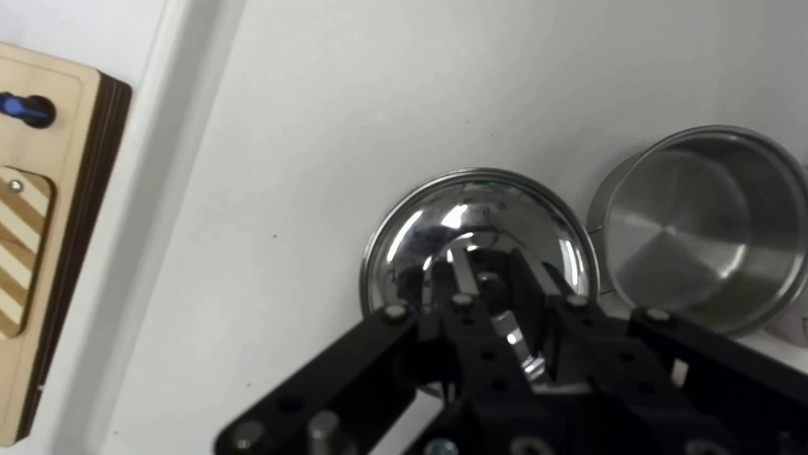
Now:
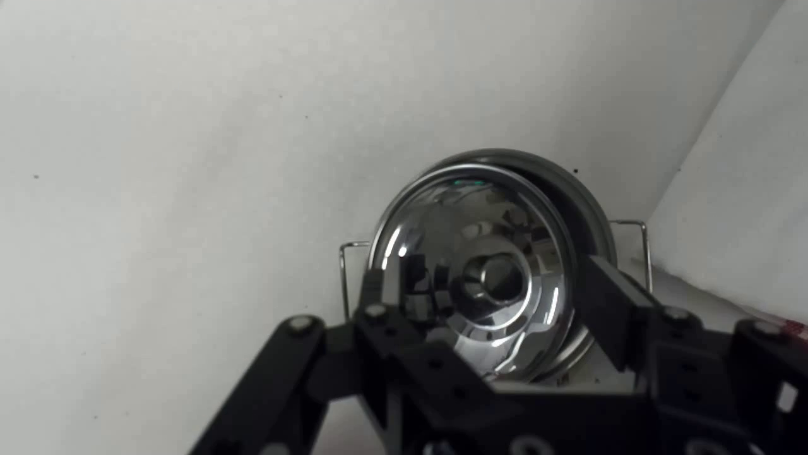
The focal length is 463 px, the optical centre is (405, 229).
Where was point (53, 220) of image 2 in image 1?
[299, 272]
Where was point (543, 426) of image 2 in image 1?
on the gripper
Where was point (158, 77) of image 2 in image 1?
[362, 131]
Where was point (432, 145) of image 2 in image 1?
[608, 136]
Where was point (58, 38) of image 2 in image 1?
[272, 116]
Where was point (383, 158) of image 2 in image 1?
[568, 157]
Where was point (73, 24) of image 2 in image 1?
[282, 102]
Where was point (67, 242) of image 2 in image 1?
[314, 288]
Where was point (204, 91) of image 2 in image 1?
[403, 134]
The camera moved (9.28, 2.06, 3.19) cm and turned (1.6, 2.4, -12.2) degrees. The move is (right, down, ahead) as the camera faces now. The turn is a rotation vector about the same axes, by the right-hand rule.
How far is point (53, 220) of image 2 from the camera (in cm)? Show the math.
Match in image 1: (299, 272)
Lens distortion: small
Corrected for the turn = (299, 272) rotated by (-1.6, -2.4, 12.2) degrees = (270, 260)
Shift in x = 270 - 53 = 217 px
Pixels from centre = 270 - 405 = -135 px
Depth = (focal length · move right - pixels from centre · move ahead) / shift = (463 · 9.28 - (-135) · 3.19) / 217 = (4296.64 - (-430.65)) / 217 = 4727.29 / 217 = 21.8 cm
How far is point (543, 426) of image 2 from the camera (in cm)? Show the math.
Match in image 1: it moves with the camera, so can't triangulate
Depth ≈ 8.1 cm
